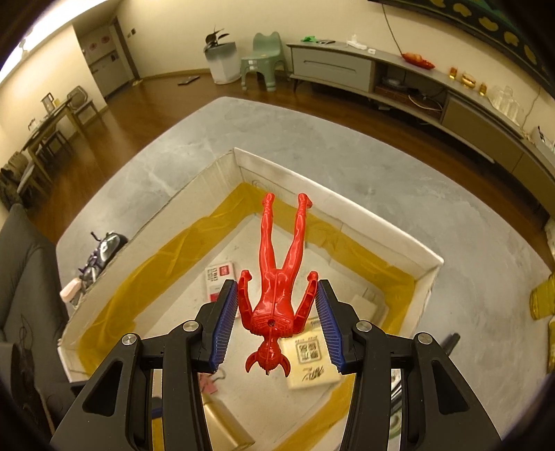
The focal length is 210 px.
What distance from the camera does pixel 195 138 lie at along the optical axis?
0.458 metres

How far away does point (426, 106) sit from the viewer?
896mm

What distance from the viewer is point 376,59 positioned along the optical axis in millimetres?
845

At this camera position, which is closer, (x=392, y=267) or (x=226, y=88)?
(x=392, y=267)

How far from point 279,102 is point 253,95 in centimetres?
31.0

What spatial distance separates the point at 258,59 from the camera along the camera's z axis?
51.58 inches

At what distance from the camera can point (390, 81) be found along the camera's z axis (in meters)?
1.006

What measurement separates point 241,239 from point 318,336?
0.163 metres

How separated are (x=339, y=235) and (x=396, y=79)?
5.076 feet

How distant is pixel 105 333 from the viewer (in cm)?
16.7

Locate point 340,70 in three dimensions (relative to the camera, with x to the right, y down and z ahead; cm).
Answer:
(42.7, -104.2, 106.5)

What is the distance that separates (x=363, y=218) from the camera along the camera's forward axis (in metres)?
0.154

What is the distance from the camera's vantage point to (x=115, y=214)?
36.5 cm

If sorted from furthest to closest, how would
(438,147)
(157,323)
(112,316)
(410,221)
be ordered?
(438,147), (410,221), (157,323), (112,316)

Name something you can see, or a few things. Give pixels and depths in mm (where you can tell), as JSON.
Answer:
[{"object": "dark plant", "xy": [211, 40]}, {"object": "green stool", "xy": [262, 61], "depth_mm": 1324}, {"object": "brown wooden floor", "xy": [146, 115], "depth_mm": 1830}, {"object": "dining table", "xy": [52, 120]}, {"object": "long grey sideboard", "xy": [347, 68], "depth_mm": 1020}]

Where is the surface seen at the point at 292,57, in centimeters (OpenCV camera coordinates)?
(13.3, -125.6, 118.7)

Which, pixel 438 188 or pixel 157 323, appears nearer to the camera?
pixel 157 323

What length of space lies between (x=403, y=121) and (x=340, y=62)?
1.939ft
